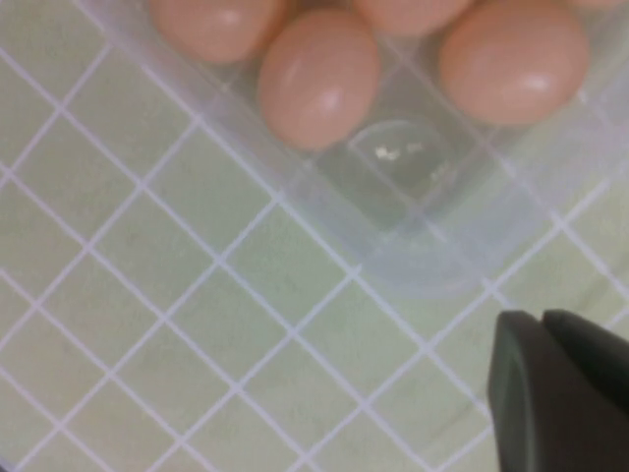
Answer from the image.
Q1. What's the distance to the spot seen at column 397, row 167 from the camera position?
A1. 26.2 centimeters

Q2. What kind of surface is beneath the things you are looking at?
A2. A greenish tiled surface

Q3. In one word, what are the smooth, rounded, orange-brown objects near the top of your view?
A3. Eggs

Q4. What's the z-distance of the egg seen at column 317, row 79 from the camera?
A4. 22.3 centimeters

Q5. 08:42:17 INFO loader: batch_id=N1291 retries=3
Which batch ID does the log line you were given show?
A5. The batch ID is N1291.

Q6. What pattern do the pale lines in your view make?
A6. A grid of squares

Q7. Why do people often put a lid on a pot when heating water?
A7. A lid traps heat so the water boils faster.

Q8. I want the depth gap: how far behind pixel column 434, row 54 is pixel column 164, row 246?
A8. 4.2 centimeters

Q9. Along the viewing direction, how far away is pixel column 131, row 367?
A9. 29.9 centimeters

